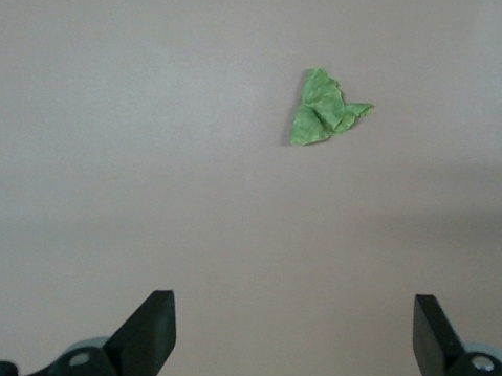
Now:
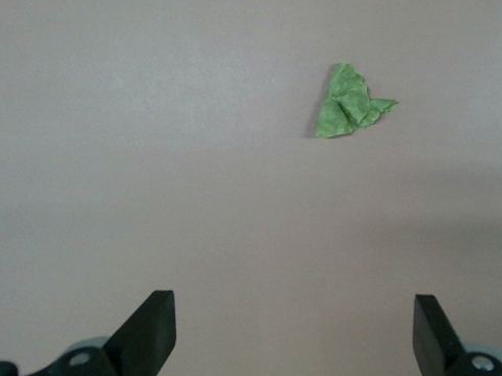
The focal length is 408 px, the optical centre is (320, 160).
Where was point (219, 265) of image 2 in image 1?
[200, 279]
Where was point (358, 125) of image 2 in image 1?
[334, 130]
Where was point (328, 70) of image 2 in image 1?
[301, 76]
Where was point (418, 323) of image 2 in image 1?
on the gripper
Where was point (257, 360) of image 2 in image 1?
[243, 374]
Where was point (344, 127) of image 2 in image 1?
[319, 133]
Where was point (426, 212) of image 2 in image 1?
[407, 216]
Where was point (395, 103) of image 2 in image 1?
[371, 106]
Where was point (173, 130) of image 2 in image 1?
[147, 144]
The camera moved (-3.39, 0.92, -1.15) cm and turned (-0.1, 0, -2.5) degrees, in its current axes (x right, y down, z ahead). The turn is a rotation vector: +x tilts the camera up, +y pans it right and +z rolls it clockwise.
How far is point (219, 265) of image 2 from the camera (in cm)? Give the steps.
Same point in image 1: (200, 279)
Lens distortion: small
With the camera's turn undone = (200, 279) rotated by (0.1, 0, 2.5) degrees = (195, 273)
Disparity in x = 195 − 219 = -24 px
Pixels from centre = 195 − 320 = -125 px
Depth = (focal length × move right − pixels from centre × move ahead) ÷ disparity = (408 × (-3.39) − (-125) × (-1.15)) ÷ (-24) = (-1383.12 − 143.75) ÷ (-24) = -1526.87 ÷ (-24) = 63.6 cm
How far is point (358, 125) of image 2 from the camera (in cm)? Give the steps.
Same point in image 1: (334, 130)
Lens distortion: small
With the camera's turn undone = (334, 130) rotated by (0.1, 0, 2.5) degrees = (335, 130)
Disparity in x = 335 − 358 = -23 px
Pixels from centre = 335 − 320 = 15 px
Depth = (focal length × move right − pixels from centre × move ahead) ÷ disparity = (408 × (-3.39) − 15 × (-1.15)) ÷ (-23) = (-1383.12 − (-17.25)) ÷ (-23) = -1365.87 ÷ (-23) = 59.4 cm
